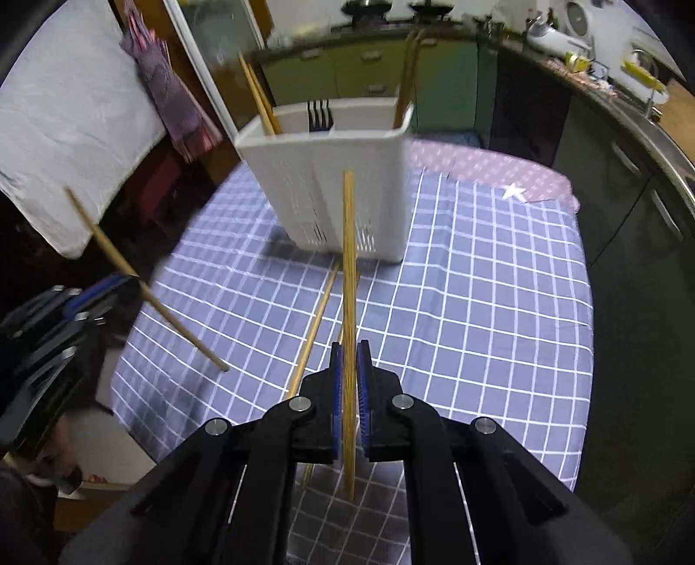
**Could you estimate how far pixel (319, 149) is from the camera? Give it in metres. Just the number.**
0.176

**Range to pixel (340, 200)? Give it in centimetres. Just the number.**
22.4

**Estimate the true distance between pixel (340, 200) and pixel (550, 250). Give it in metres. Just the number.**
0.259

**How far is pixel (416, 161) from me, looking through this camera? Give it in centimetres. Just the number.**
37.3

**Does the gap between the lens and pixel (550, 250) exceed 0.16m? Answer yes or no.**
Yes

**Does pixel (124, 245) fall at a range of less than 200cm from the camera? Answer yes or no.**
Yes

